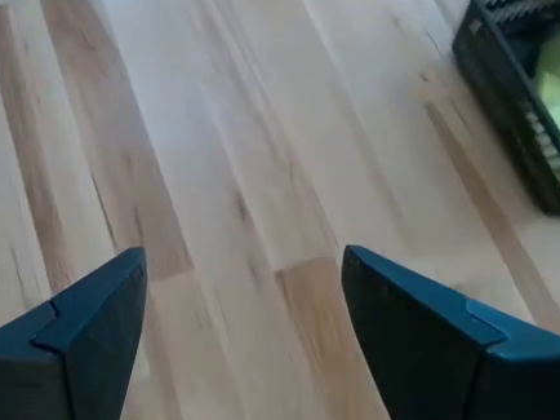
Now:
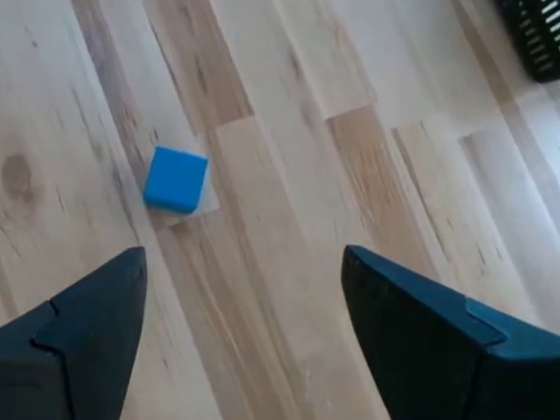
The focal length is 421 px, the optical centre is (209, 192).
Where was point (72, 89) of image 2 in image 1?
[11, 247]
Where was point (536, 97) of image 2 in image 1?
[545, 232]
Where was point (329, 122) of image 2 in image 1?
[279, 275]
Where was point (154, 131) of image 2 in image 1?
hidden
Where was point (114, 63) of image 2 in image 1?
[52, 218]
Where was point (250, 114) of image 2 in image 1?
[190, 268]
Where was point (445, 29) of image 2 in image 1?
[425, 156]
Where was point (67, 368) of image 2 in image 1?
on the gripper
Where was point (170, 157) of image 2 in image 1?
hidden
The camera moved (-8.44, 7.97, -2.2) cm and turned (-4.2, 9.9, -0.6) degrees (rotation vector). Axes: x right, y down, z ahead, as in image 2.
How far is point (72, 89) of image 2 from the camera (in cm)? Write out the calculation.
Same point in image 1: (11, 247)
Lens distortion: small
With the camera's turn undone = (11, 247) rotated by (4.2, -9.9, 0.6) degrees = (-85, 217)
Disparity in x = -85 - 72 = -157 px
Pixels from centre = -85 - 209 = -294 px
Depth = (focal length * move right - pixels from centre * move ahead) / disparity = (421 * (-8.44) - (-294) * (-2.2)) / (-157) = (-3553.24 - 646.8) / (-157) = -4200.04 / (-157) = 26.8 cm
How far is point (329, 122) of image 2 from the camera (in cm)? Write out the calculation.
Same point in image 1: (279, 275)
Lens distortion: small
With the camera's turn undone = (279, 275) rotated by (4.2, -9.9, 0.6) degrees = (205, 243)
Disparity in x = 205 - 329 = -124 px
Pixels from centre = 205 - 209 = -4 px
Depth = (focal length * move right - pixels from centre * move ahead) / disparity = (421 * (-8.44) - (-4) * (-2.2)) / (-124) = (-3553.24 - 8.8) / (-124) = -3562.04 / (-124) = 28.7 cm
